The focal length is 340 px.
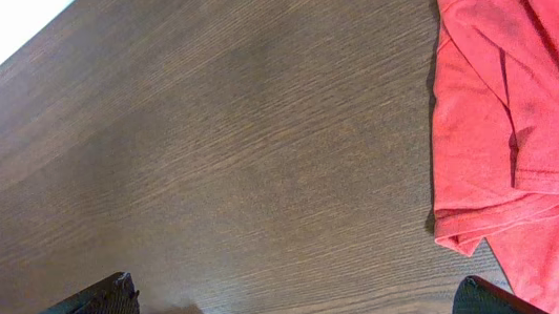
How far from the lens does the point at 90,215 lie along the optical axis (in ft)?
1.37

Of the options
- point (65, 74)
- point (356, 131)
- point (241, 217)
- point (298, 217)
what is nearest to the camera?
point (356, 131)

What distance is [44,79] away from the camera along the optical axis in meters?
0.44

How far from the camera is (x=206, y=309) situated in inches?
13.93

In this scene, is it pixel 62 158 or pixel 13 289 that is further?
pixel 13 289

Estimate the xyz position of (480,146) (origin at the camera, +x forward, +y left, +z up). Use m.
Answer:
(0.238, -0.145, 0.008)

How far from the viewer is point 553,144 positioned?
216 mm

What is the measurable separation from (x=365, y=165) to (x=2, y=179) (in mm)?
497

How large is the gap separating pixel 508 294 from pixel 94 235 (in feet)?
1.46

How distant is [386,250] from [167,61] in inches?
11.02

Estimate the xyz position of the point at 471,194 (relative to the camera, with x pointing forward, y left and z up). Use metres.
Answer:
(0.241, -0.140, -0.028)

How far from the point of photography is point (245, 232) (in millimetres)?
329

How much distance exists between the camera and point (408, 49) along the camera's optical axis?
0.860 ft

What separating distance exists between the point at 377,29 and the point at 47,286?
509mm

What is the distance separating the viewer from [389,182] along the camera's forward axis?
0.27 meters

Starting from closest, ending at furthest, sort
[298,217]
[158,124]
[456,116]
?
[456,116]
[298,217]
[158,124]

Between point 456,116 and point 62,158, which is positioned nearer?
point 456,116

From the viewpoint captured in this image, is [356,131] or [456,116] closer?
[456,116]

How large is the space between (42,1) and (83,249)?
0.29m

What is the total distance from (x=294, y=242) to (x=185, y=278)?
0.14 meters

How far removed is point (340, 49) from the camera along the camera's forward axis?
283 millimetres

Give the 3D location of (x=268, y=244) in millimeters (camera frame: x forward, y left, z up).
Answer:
(320, 10, -82)

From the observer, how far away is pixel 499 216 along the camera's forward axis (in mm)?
233
